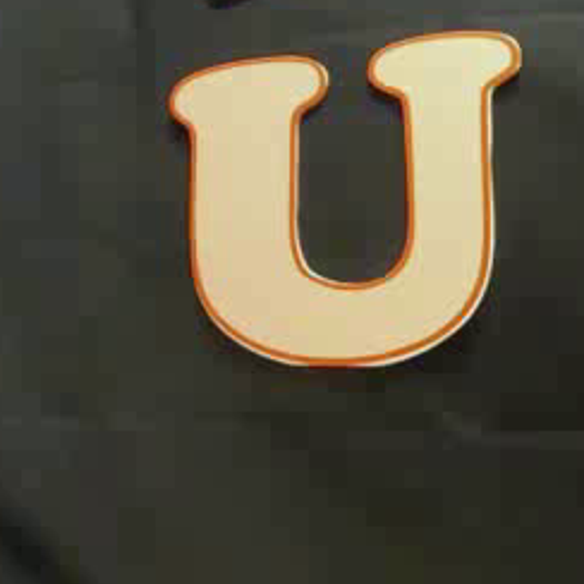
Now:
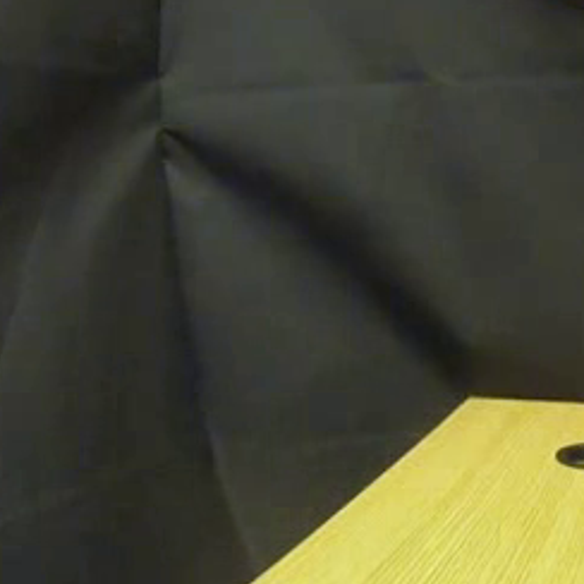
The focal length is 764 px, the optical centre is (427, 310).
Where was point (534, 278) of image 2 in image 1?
out of view
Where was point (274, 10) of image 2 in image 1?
out of view
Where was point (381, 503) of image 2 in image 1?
out of view
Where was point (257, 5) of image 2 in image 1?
out of view
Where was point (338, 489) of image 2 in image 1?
out of view
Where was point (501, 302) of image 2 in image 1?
out of view
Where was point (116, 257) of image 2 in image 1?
out of view
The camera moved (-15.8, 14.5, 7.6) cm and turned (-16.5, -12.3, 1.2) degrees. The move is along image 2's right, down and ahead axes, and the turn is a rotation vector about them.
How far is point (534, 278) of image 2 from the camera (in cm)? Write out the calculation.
In image 1: out of view, so can't triangulate
Depth by eye ≈ 67.5 cm
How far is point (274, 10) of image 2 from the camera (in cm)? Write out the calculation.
In image 1: out of view, so can't triangulate
Depth by eye ≈ 65.4 cm
